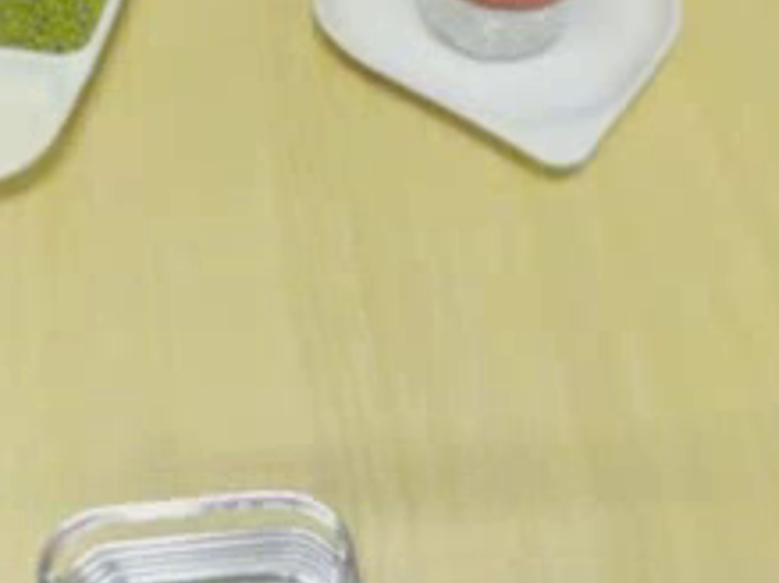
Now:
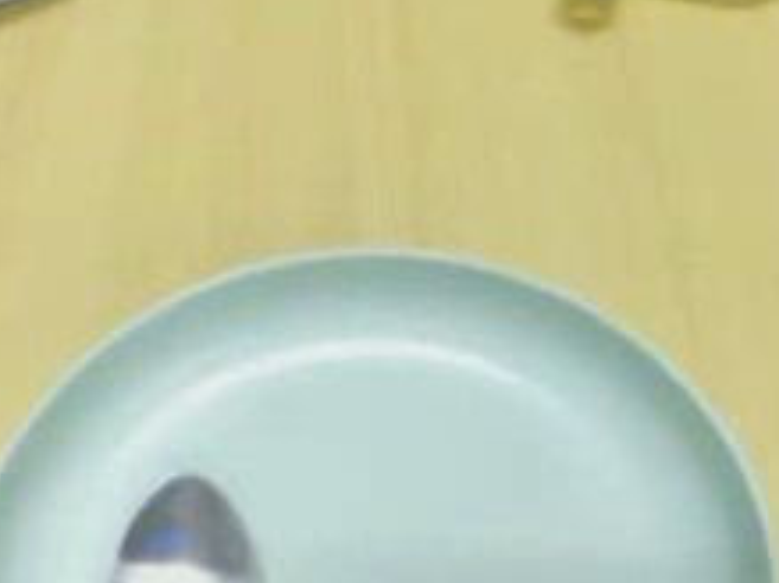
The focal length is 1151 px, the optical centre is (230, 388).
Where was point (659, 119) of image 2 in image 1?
out of view
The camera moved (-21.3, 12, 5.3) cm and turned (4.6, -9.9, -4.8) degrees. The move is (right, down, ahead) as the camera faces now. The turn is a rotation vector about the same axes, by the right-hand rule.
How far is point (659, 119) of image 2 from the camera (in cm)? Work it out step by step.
Match in image 1: out of view, so can't triangulate
Depth ≈ 37.3 cm
